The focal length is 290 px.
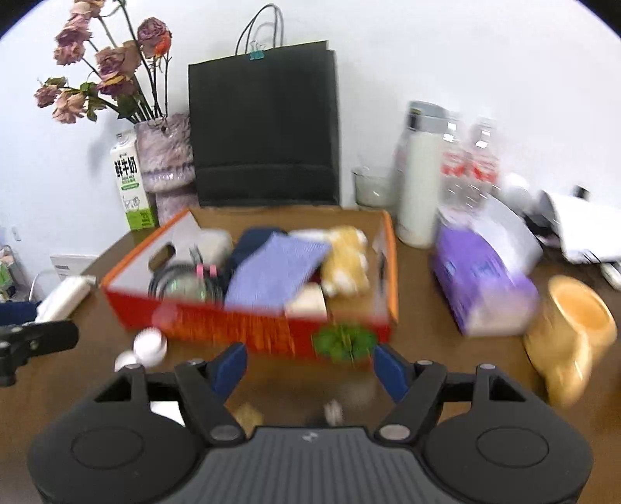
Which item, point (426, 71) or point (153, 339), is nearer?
point (153, 339)

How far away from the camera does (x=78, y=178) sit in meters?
0.645

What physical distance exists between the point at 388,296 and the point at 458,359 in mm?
111

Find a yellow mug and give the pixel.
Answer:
[575, 333]

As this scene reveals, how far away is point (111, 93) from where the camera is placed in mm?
312

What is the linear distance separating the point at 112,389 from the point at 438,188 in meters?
0.452

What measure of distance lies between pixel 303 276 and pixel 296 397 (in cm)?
12.8

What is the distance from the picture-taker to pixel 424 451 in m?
0.048

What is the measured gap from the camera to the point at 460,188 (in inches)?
18.00

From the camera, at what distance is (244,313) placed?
0.798ft

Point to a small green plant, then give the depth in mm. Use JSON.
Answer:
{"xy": [346, 343], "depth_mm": 247}

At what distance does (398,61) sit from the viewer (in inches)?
15.21

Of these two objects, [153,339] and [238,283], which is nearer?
[153,339]

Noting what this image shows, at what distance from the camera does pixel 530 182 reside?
0.450 metres

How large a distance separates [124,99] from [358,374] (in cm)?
59.7

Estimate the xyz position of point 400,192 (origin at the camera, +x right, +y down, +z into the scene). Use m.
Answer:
(0.144, -0.142, 0.436)

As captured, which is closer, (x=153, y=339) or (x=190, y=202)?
(x=153, y=339)

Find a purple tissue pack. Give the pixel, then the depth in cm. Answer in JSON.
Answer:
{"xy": [481, 287], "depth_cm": 25.6}

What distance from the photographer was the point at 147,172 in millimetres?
463

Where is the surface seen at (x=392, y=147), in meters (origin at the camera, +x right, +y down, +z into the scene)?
(0.152, -0.249, 0.488)
